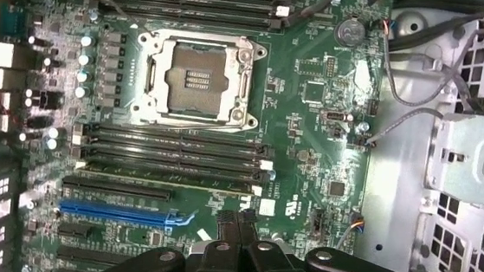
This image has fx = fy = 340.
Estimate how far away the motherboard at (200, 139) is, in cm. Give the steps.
True size: about 27.2 cm
Endpoints: (24, 127), (369, 151)
Apparent size = sqrt((369 - 24)^2 + (151 - 127)^2) = 346 px
Depth = focal length * true size / apparent size = 340 * 27.2 / 346 = 26.7 cm
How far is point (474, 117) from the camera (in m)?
0.185
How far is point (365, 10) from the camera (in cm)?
26.3
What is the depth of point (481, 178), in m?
0.187
